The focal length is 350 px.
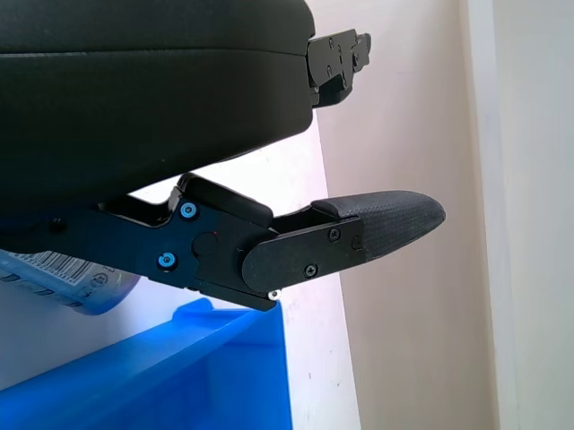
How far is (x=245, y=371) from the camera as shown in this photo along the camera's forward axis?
28.1 centimetres

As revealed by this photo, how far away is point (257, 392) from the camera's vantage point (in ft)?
0.91

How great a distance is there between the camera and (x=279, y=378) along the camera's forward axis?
27.0 cm

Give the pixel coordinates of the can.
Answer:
(67, 279)

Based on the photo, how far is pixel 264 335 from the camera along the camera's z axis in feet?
0.90

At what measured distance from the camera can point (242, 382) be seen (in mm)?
281

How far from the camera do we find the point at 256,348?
0.911 ft

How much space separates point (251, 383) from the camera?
0.914 ft
